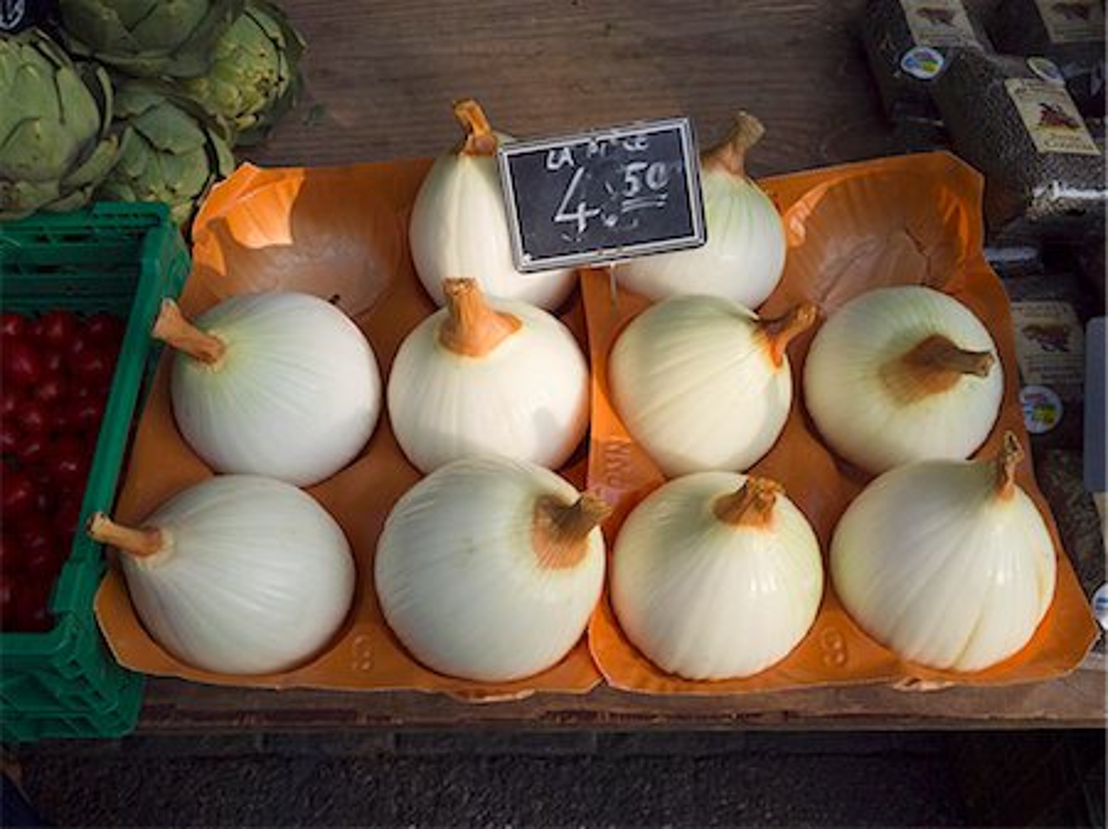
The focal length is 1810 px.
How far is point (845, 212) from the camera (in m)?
1.020
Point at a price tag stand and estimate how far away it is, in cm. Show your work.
Position in the image: (602, 195)
Opposite edges: (508, 210), (698, 180)
Span in the image = sqrt((698 - 508)**2 + (210 - 180)**2) = 192 px
Actual span ~ 9.5 cm
Depth = focal length * actual span / span in the image = 1810 * 9.5 / 192 = 89.6 cm
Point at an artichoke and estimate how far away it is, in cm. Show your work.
Position in the image: (166, 151)
Opposite edges: (134, 82), (193, 212)
Span in the image = sqrt((193 - 134)**2 + (212 - 82)**2) = 143 px
Actual span ~ 8.3 cm
Depth = focal length * actual span / span in the image = 1810 * 8.3 / 143 = 105.1 cm
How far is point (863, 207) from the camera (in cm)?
101.9
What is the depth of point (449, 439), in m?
0.898
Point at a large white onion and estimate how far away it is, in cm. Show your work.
Position in the image: (237, 574)
Opposite edges: (89, 532), (353, 594)
Span in the image = sqrt((353 - 89)**2 + (594 - 532)**2) = 271 px
Actual span ~ 12.8 cm
Depth = focal length * actual span / span in the image = 1810 * 12.8 / 271 = 85.5 cm
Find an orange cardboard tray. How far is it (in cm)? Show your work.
Position in the image: (382, 303)
Opposite edges: (299, 170), (333, 687)
Span in the image = sqrt((333 - 299)**2 + (687 - 170)**2) = 518 px
Actual span ~ 28.7 cm
Depth = focal length * actual span / span in the image = 1810 * 28.7 / 518 = 100.3 cm
